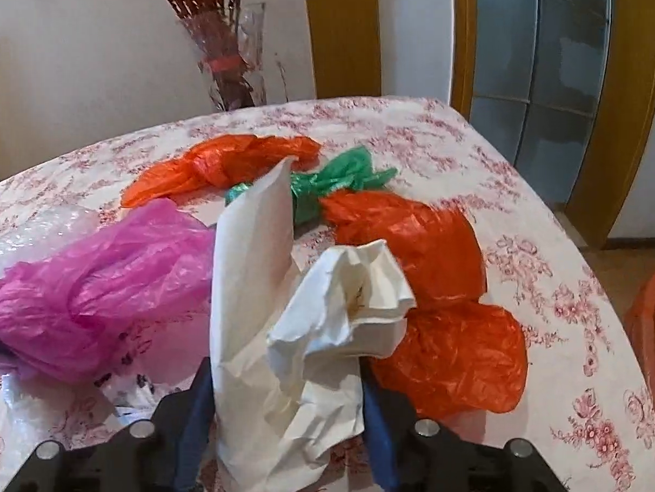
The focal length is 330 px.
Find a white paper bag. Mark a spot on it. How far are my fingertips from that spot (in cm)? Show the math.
Where the fingertips would meet: pixel (287, 376), depth ~ 12.9 cm
White paper bag: pixel (282, 418), depth ~ 9.5 cm
Forward = object depth - fingertip depth = 9.5 - 12.9 = -3.4 cm
Right of the fingertips ~ -0.2 cm
Down from the fingertips ~ 0.4 cm
Distance = sqrt(forward**2 + right**2 + down**2) = sqrt((-3.4)**2 + (-0.2)**2 + 0.4**2) = 3.4 cm
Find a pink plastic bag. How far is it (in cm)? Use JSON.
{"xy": [57, 315], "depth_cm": 10.3}
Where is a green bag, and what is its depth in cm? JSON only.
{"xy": [351, 169], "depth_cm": 20.5}
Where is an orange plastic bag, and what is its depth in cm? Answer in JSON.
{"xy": [231, 159], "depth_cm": 22.4}
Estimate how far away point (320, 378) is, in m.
0.096
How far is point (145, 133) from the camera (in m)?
0.375
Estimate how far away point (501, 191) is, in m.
0.212
